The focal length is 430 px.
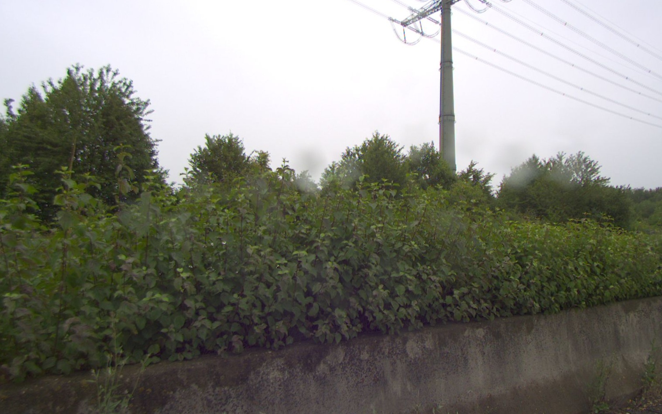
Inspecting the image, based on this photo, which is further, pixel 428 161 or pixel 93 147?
pixel 428 161

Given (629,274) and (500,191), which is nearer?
(629,274)

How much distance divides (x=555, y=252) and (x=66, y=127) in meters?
26.3

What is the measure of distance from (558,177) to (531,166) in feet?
23.9

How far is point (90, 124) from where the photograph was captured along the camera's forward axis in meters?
25.1

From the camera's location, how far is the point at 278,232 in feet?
9.81

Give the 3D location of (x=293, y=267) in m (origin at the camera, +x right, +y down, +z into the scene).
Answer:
(-0.24, 0.37, 2.73)

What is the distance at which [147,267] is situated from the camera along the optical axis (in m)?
2.38

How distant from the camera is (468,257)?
3.45 m

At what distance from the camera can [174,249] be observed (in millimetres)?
2176

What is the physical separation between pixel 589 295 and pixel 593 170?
44618 millimetres

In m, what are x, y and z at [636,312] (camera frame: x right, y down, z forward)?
(3.10, 1.03, 4.37)

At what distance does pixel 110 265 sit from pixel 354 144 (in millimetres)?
37043

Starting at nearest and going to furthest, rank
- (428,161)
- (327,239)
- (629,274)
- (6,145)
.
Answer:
(327,239) → (629,274) → (6,145) → (428,161)

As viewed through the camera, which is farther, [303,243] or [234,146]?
[234,146]

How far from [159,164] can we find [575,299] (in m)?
27.7

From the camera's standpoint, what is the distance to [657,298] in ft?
15.1

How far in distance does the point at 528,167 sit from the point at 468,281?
49.9 m

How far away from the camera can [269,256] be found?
8.50ft

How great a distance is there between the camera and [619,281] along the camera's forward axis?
4.22 m

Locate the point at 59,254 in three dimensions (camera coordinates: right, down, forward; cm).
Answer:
(-137, 23, 214)

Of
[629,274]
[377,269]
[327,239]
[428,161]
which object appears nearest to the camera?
[327,239]

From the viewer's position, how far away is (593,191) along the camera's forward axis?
131ft
